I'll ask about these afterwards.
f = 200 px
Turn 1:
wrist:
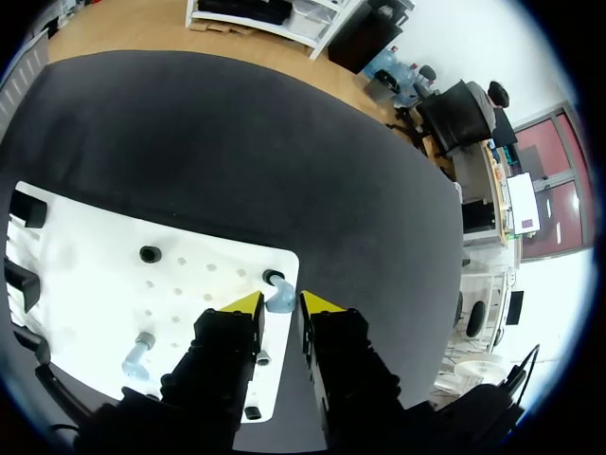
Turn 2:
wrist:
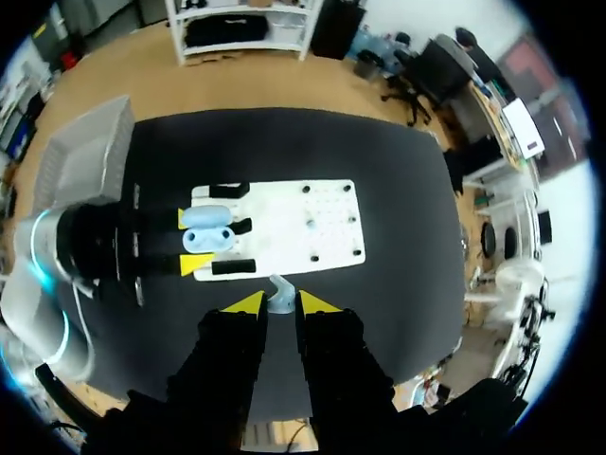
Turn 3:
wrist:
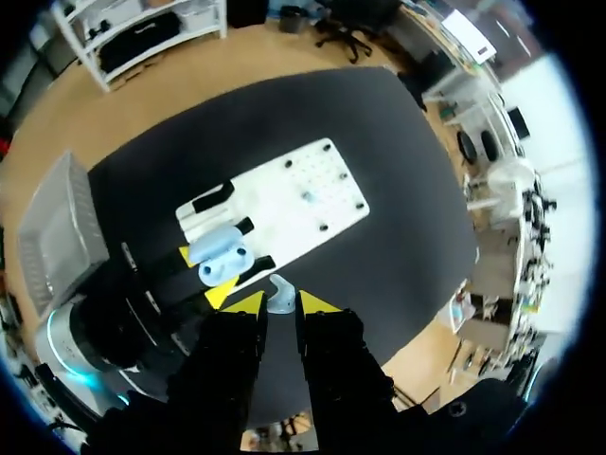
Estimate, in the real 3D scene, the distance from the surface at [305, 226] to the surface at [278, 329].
7.0 inches
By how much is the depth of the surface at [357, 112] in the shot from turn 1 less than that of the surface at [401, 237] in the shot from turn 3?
5.9 inches
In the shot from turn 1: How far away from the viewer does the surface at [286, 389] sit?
5.0 inches
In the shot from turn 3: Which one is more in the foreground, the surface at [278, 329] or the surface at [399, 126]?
the surface at [278, 329]
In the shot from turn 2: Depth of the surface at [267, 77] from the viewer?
51.6 inches
